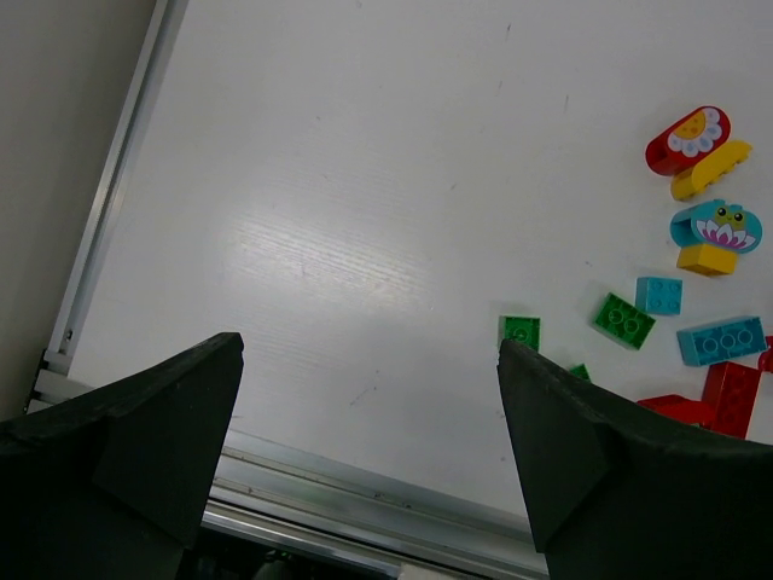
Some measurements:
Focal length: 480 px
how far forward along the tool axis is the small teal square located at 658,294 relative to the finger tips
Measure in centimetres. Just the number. 18.6
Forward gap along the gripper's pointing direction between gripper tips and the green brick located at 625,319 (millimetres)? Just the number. 167
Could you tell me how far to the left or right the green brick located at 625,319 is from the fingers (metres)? right 0.215
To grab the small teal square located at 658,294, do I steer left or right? right
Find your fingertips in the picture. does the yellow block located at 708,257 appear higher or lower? higher
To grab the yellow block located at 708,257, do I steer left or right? right
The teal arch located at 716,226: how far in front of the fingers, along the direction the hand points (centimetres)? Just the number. 22.5
